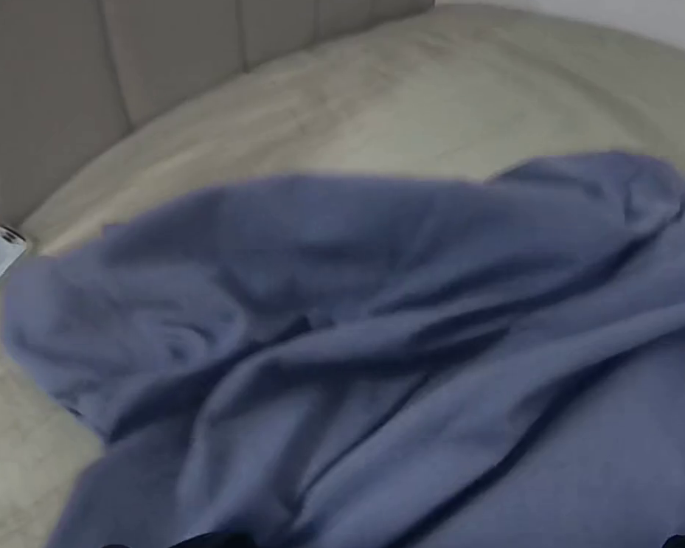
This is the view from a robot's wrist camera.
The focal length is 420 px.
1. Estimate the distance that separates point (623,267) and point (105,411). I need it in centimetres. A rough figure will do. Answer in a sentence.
The 3D distance between point (623,267) and point (105,411) comes to 23 cm.
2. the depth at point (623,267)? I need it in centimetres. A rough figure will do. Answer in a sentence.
Measured from the camera, point (623,267) is 16 cm away.
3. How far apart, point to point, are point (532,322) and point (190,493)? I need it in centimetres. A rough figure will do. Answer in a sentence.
The distance of point (532,322) from point (190,493) is about 14 cm.
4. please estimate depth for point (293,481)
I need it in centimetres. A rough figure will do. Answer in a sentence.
The camera is separated from point (293,481) by 12 cm.
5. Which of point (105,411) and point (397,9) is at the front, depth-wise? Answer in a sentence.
Between point (105,411) and point (397,9), the one closer to the camera is point (105,411).
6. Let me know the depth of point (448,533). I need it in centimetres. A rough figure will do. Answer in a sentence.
Along the camera's viewing axis, point (448,533) is 10 cm out.
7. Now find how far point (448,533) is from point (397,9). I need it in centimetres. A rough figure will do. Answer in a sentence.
A straight line from point (397,9) to point (448,533) would be 82 cm long.
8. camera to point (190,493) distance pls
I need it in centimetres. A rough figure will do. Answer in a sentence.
In camera coordinates, point (190,493) has a depth of 12 cm.
